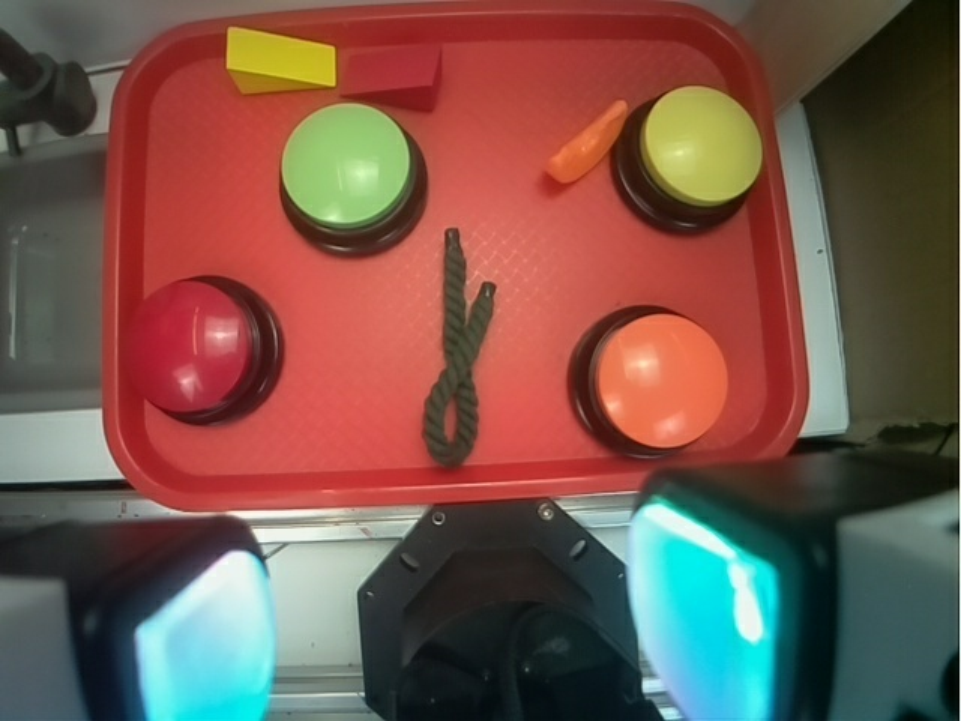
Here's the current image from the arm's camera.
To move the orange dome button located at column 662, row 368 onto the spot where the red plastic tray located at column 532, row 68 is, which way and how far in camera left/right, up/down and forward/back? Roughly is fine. 6 cm to the left, 19 cm up and 5 cm forward
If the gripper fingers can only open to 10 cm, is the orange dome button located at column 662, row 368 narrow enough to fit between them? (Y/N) Y
